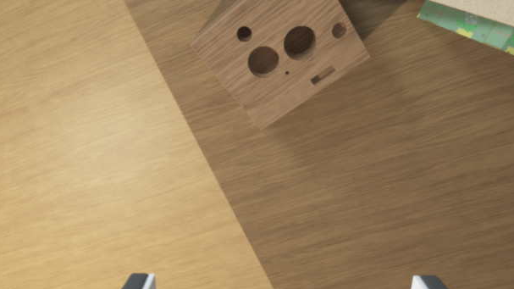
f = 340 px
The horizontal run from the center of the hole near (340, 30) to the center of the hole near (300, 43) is 45mm.
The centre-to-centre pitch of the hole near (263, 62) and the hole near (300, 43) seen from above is 46mm.
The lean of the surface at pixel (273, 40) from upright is 90 degrees.
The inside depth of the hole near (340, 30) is 6mm.
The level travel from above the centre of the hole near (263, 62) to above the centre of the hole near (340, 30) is 91mm.
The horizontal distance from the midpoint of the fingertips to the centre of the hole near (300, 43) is 48mm.
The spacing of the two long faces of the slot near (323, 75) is 10mm.
